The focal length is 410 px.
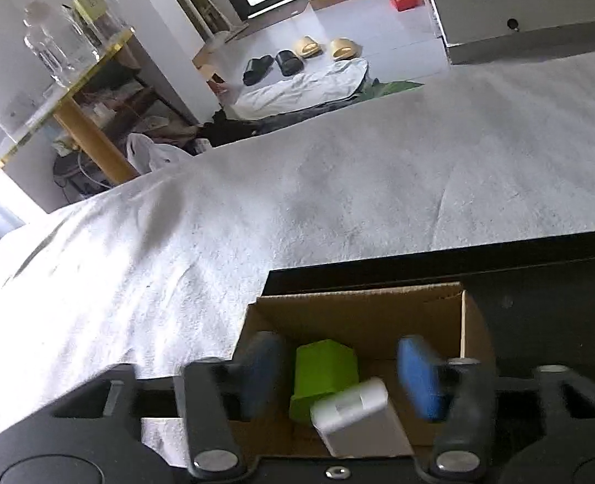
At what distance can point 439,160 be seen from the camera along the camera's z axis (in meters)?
0.438

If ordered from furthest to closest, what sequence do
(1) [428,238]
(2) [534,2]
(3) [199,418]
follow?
(2) [534,2]
(1) [428,238]
(3) [199,418]

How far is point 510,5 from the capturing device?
1.111m

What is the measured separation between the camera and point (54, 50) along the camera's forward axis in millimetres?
718

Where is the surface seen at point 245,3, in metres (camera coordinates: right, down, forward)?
(-0.451, -1.891, 2.860)

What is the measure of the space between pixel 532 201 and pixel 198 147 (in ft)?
4.902

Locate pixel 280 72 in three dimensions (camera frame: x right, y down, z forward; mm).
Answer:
(-97, -835, 1912)

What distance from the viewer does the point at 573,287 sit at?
0.270 m

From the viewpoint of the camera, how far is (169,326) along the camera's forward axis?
0.484 metres

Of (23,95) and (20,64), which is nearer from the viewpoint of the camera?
(23,95)

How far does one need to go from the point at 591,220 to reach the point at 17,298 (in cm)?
106.6

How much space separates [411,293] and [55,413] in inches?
8.22

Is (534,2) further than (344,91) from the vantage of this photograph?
No

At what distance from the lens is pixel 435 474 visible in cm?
5.2

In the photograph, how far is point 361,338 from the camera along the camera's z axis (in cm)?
29.0

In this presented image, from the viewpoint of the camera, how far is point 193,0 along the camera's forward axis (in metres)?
2.664

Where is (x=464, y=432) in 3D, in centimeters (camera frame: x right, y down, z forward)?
(2.9, 3.3, 6.2)

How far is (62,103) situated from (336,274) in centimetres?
71.9

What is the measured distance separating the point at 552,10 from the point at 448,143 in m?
1.173

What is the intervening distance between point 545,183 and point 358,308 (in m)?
0.241

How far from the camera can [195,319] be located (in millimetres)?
468

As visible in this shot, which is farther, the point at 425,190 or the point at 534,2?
the point at 534,2

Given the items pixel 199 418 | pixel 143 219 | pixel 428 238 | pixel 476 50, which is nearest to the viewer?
pixel 199 418
